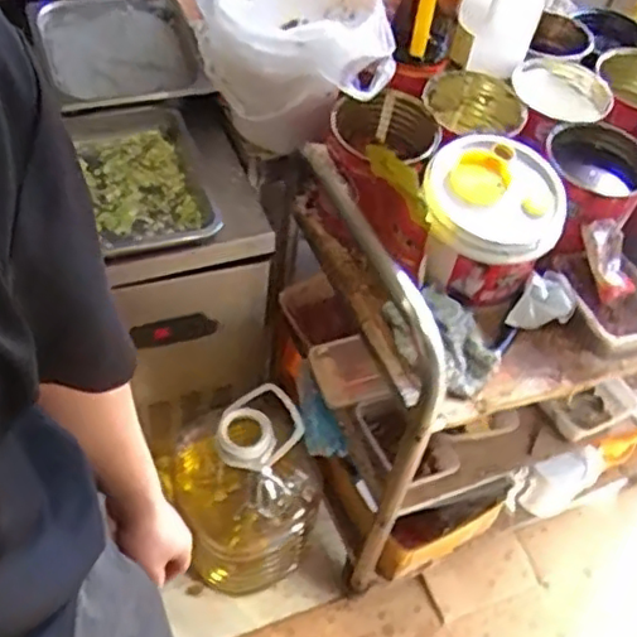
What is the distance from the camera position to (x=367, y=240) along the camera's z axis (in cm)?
102.3

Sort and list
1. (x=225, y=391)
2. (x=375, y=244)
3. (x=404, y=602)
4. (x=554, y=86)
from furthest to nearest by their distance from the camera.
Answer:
(x=404, y=602) > (x=225, y=391) > (x=554, y=86) > (x=375, y=244)

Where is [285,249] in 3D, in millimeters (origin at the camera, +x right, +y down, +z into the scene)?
(-60, -127, 1346)

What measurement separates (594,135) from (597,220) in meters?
0.153

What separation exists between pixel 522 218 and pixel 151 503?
2.144ft

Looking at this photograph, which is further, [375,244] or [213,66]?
[213,66]

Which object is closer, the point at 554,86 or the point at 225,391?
the point at 554,86

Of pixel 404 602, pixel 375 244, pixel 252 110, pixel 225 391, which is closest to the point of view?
pixel 375 244

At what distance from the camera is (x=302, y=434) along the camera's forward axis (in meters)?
1.346

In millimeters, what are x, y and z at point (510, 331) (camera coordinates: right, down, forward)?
(301, 20, 1159)

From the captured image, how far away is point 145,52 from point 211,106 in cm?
23.8

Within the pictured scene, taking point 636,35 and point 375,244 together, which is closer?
point 375,244

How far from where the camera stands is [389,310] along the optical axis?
1.089 m

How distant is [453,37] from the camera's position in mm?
1225

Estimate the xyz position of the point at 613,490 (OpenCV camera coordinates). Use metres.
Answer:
(0.735, 0.427, 1.844)

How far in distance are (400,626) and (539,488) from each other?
0.438 m

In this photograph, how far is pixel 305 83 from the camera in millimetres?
1067

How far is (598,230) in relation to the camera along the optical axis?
1114mm

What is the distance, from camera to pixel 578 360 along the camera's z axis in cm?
111.2

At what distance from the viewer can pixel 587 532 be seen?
1804 millimetres

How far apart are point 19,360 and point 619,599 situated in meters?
1.739

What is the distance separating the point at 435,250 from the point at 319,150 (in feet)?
0.753

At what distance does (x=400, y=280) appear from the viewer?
3.222 ft
